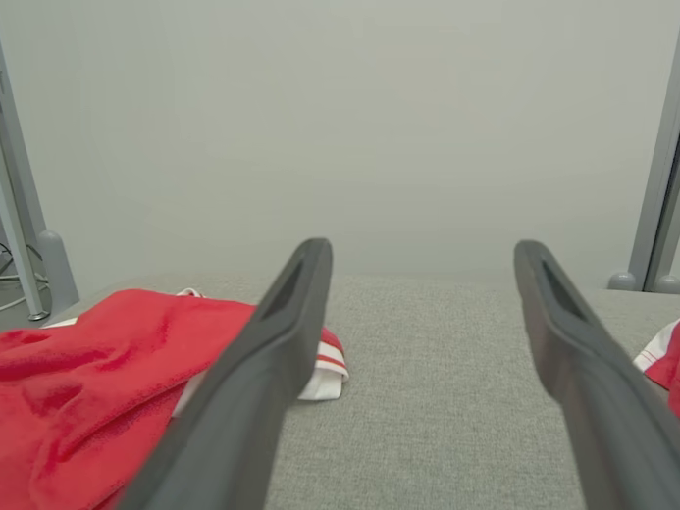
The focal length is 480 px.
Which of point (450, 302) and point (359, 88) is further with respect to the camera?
point (359, 88)

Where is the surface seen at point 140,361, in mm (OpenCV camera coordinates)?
(-106, 58, 293)

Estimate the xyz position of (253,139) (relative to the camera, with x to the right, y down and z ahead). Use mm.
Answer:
(-124, -170, 737)

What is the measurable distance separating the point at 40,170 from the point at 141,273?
0.23 m

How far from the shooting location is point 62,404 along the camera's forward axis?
0.28 meters

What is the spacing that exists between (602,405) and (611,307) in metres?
0.39

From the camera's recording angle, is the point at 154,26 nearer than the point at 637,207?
No

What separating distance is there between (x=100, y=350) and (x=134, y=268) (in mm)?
638

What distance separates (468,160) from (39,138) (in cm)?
66.9

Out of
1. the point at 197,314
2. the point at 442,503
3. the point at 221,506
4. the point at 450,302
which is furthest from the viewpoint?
the point at 450,302

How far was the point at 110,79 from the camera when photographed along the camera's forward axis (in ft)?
2.47

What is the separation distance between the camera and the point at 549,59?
22.65 inches

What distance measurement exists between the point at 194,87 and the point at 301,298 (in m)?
0.71

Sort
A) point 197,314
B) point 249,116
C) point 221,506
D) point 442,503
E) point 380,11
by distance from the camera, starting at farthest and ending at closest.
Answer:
point 249,116 > point 380,11 > point 197,314 > point 442,503 > point 221,506

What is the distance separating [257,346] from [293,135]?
0.67 meters

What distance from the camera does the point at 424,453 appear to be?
0.27 m

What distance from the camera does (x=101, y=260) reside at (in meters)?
0.91

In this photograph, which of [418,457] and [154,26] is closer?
[418,457]

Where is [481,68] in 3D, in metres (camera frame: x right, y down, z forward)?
(0.186, -0.249, 0.604)

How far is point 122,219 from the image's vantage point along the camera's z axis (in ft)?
2.83

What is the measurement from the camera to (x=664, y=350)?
30.2 cm

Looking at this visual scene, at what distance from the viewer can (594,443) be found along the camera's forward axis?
0.06 m

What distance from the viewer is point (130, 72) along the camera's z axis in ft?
2.43
